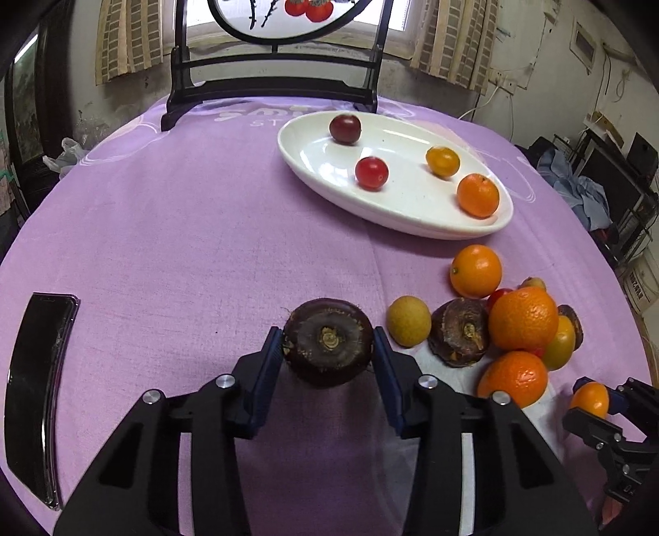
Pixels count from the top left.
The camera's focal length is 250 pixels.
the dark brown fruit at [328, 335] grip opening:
39 millimeters.
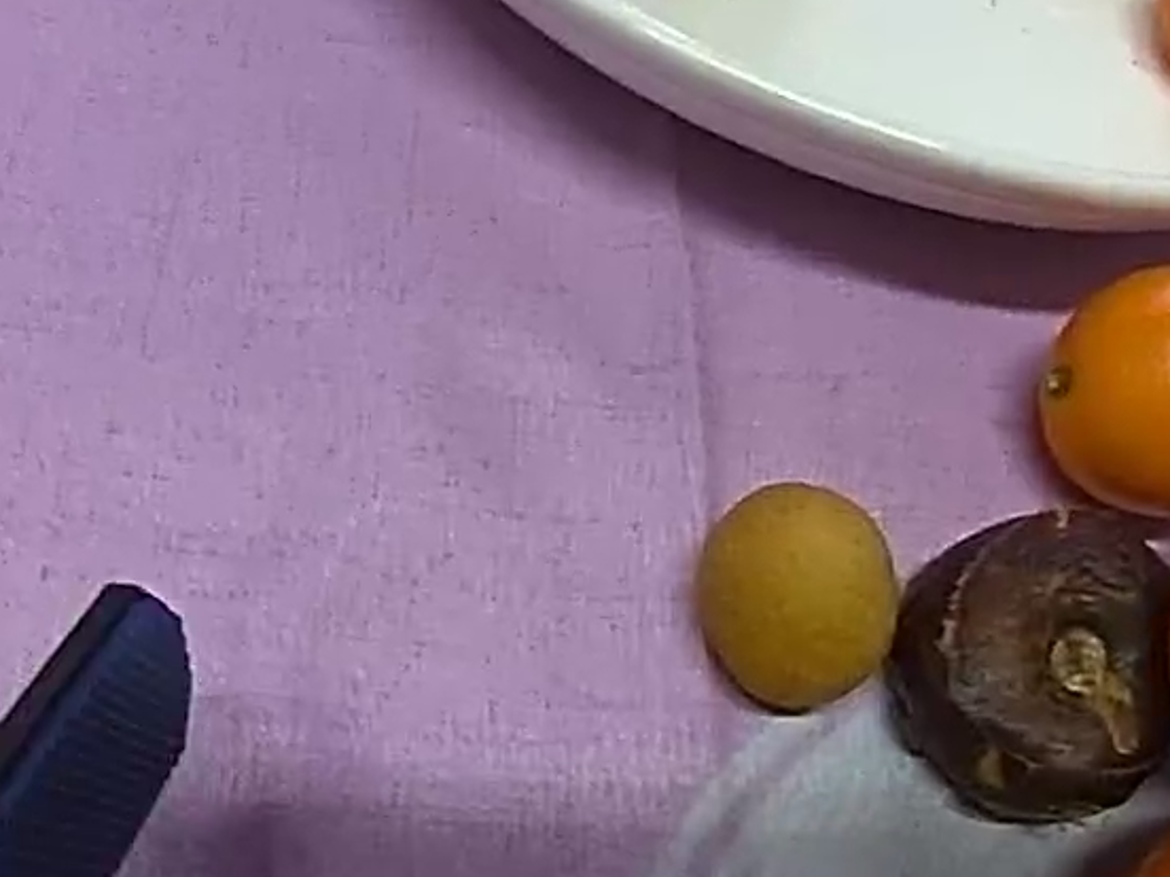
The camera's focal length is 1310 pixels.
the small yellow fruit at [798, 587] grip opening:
25 millimeters.
